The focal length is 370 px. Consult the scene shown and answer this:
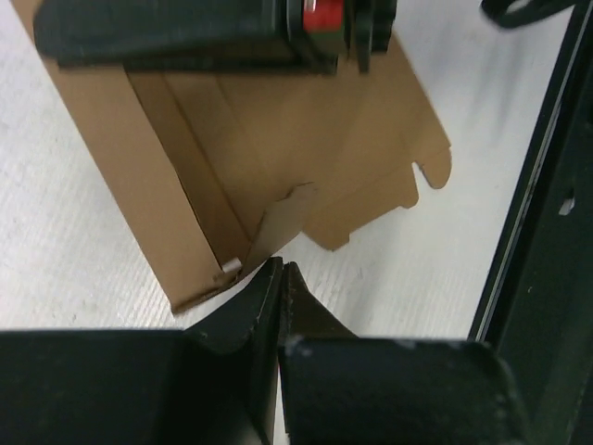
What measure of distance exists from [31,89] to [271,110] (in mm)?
123

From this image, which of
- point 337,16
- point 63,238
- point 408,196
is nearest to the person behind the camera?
point 337,16

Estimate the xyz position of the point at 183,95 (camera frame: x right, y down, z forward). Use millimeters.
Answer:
(-58, -69, 192)

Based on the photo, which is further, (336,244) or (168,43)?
(336,244)

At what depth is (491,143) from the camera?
22.1 cm

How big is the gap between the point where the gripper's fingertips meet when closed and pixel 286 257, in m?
0.05

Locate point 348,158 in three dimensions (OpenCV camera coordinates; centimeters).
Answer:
(3.1, -3.9, 20.5)

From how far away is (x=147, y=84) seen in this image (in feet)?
0.60

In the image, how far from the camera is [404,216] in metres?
0.21

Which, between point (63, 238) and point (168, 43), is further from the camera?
point (63, 238)

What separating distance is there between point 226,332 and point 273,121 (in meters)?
0.15

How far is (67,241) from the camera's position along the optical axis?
0.18 meters

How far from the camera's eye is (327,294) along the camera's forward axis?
200 mm

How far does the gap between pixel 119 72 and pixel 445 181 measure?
0.18 metres

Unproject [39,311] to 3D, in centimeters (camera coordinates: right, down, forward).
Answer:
(-12.6, 4.2, 17.8)

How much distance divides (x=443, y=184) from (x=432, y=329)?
0.08m

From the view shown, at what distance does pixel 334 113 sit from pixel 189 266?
12.9cm

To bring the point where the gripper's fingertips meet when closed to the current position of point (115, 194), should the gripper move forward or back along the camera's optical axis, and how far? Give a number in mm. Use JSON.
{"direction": "back", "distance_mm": 32}

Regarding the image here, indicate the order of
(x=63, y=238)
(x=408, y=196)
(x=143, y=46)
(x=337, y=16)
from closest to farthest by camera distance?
(x=337, y=16) < (x=143, y=46) < (x=63, y=238) < (x=408, y=196)

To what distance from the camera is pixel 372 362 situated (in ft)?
0.10

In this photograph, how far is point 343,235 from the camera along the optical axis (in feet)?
0.67

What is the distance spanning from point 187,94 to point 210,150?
32 millimetres

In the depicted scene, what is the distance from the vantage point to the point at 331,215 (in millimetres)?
202

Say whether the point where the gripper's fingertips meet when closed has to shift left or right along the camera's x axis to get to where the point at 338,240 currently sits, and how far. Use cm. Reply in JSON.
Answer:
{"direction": "right", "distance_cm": 2.9}

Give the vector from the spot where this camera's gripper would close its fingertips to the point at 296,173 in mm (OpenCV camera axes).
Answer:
(6, -46, 51)

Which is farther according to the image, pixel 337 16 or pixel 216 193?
pixel 216 193

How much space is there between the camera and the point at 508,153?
22.3 cm
